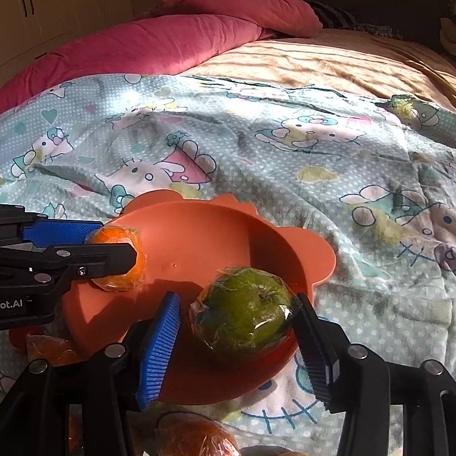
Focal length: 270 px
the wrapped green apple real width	4.1 cm
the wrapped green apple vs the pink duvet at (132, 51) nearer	the wrapped green apple
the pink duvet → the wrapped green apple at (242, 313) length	56.4 cm
